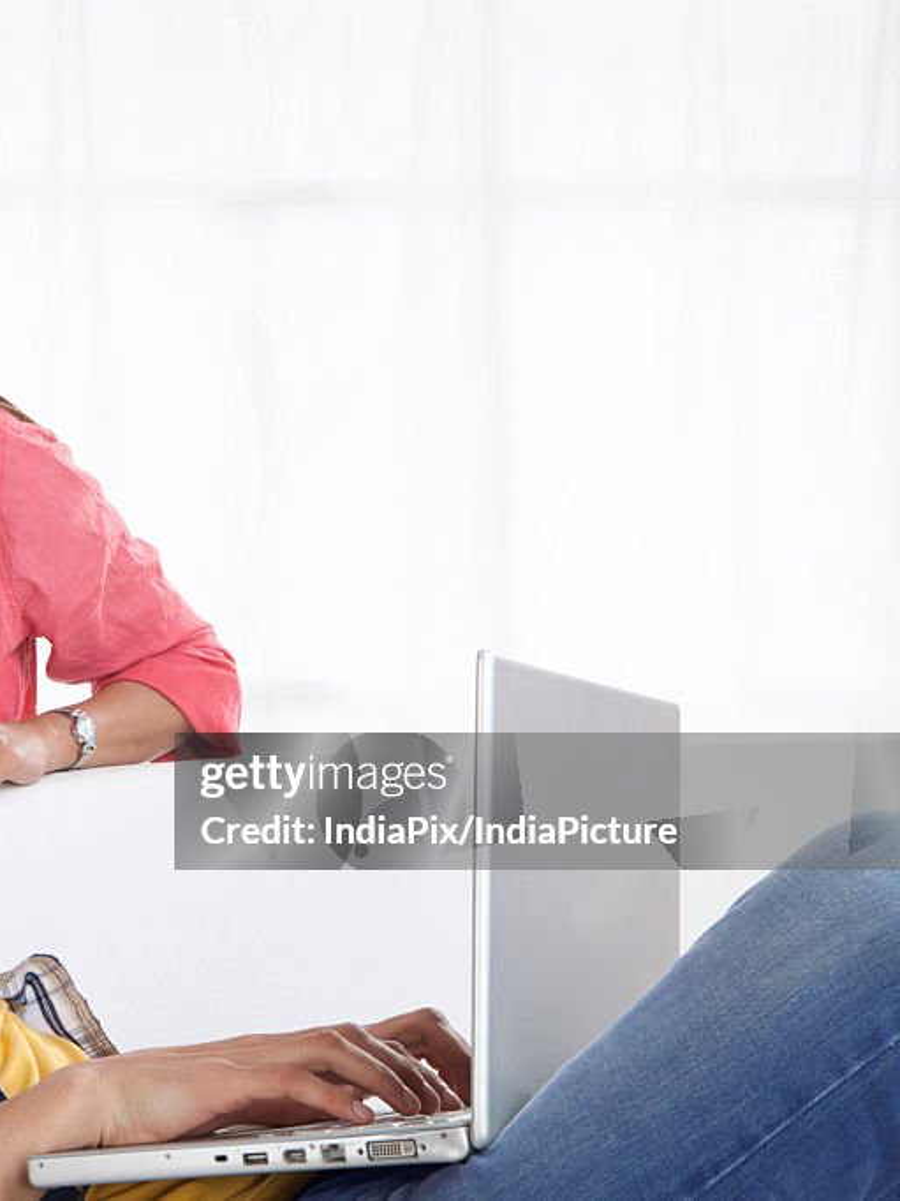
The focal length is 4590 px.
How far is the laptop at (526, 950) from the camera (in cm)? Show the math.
Opposite edges: (33, 1178), (677, 709)
Actual span ~ 42.9 cm
Span in pixels = sqrt((677 - 33)**2 + (1178 - 709)**2) = 797 px
Depth = focal length * actual span / span in pixels = 4590 * 42.9 / 797 = 247.1 cm
